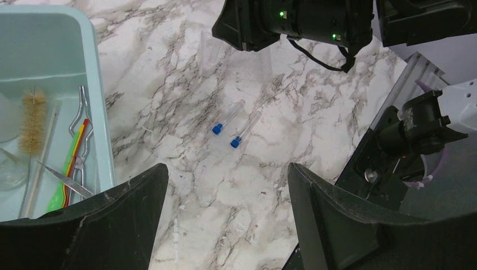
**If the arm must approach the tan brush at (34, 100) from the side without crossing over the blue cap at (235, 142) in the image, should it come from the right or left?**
left

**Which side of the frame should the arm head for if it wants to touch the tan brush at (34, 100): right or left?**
left

